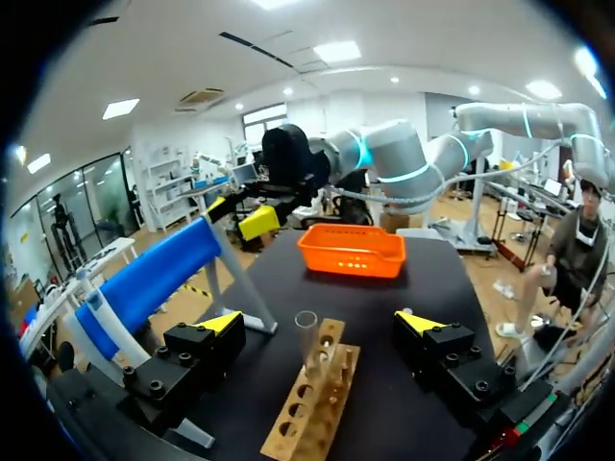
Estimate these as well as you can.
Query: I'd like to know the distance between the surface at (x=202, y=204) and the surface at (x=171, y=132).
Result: Roughly 262 cm in a straight line.
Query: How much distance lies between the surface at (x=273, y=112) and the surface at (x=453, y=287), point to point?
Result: Just about 623 cm.
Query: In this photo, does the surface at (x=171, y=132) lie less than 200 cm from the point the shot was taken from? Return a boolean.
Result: false
